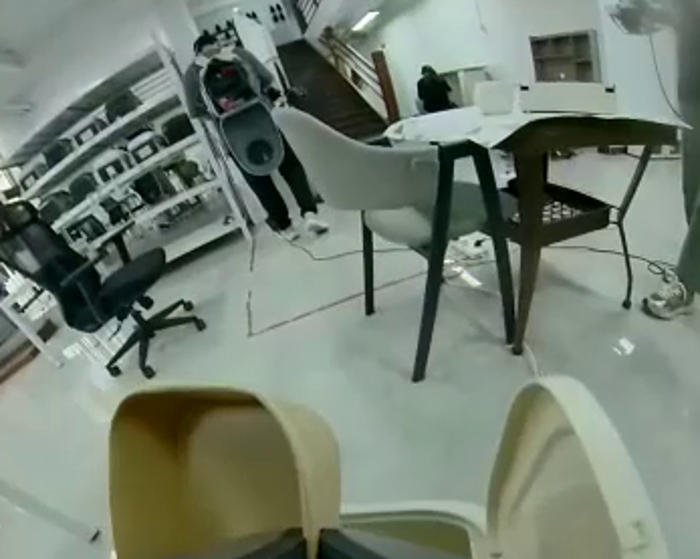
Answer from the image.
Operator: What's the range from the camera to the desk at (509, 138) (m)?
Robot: Depth: 0.61 metres.
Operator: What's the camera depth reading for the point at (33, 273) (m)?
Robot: It's about 1.05 metres away.
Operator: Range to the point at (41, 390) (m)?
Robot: Somewhere near 1.67 metres.
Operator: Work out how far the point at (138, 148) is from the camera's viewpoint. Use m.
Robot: Looks like 2.43 metres.
